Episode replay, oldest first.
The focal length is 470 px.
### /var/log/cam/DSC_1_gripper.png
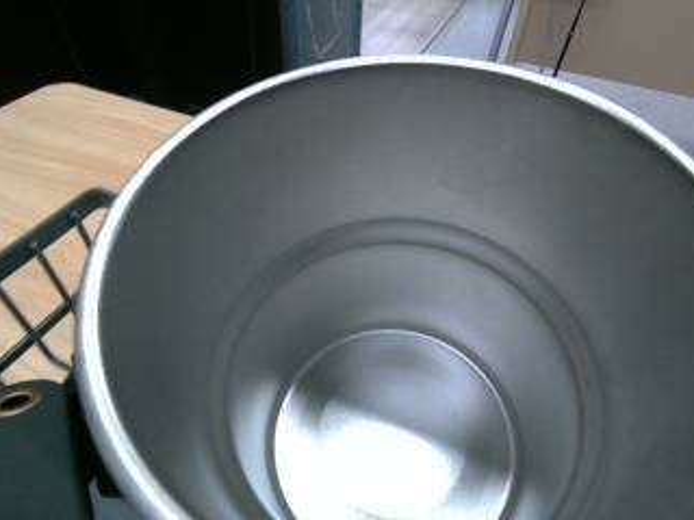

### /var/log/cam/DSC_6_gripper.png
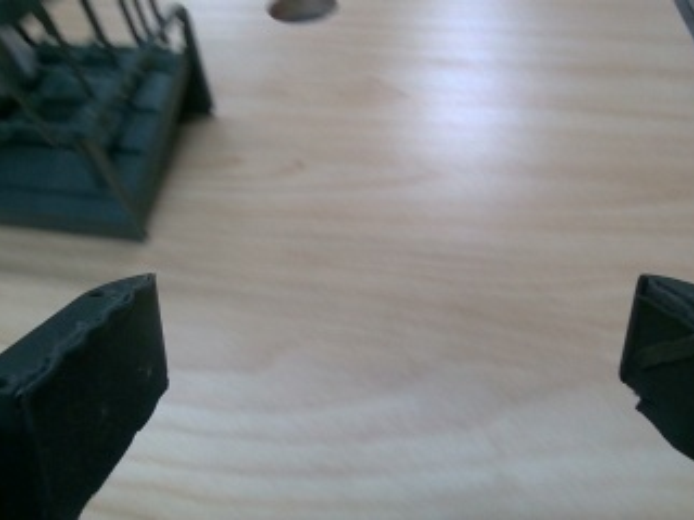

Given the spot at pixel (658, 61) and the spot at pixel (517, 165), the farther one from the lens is the spot at pixel (658, 61).
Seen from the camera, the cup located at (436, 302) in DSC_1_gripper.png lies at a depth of 0.108 metres.
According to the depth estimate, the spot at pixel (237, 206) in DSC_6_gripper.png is 0.219 metres from the camera.
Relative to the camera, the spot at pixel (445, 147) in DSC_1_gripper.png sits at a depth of 0.082 metres.
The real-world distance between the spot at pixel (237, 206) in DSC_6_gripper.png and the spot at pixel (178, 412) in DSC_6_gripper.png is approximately 0.096 metres.
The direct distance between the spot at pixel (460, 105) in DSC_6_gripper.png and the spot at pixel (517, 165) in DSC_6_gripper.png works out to 0.053 metres.
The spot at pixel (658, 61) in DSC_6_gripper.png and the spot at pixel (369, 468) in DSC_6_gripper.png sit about 0.281 metres from each other.
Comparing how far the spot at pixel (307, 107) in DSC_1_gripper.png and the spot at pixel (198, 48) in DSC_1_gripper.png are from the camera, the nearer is the spot at pixel (307, 107) in DSC_1_gripper.png.
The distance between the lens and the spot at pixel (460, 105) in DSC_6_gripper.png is 0.256 metres.
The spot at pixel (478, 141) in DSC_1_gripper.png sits 0.078 metres from the camera.
